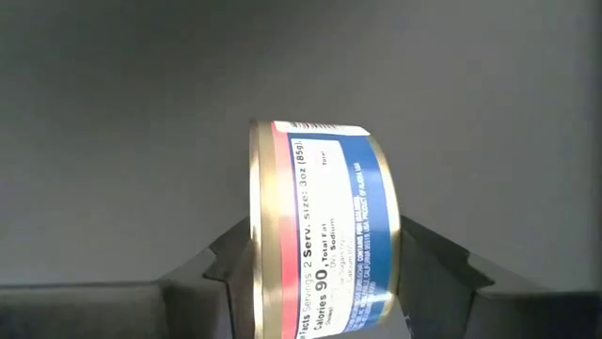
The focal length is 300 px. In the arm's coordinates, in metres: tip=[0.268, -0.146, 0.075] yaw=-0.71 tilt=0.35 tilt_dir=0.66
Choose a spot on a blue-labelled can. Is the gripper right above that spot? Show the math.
Blue-labelled can: at (320, 231)
Where the gripper would land: (331, 223)
Error right in the image: about -0.008 m
Error up in the image: about 0.003 m
Image right, in the arm's axes = (cos(yaw), sin(yaw)) = (cos(-0.71), sin(-0.71)) = (0.758, -0.652)
Image up, in the arm's axes = (-sin(yaw), cos(yaw)) = (0.652, 0.758)
Move = error right * image right + error up * image up = -0.008 * (0.758, -0.652) + 0.003 * (0.652, 0.758) = (-0.004, 0.007) m
Target = tip + move = (0.268, -0.146) + (-0.004, 0.007) = (0.264, -0.139) m
Length of the move = sqrt((-0.004)^2 + 0.007^2) = 0.008 m
Lined up (within 0.02 m)? 0.008 < 0.02, so yes
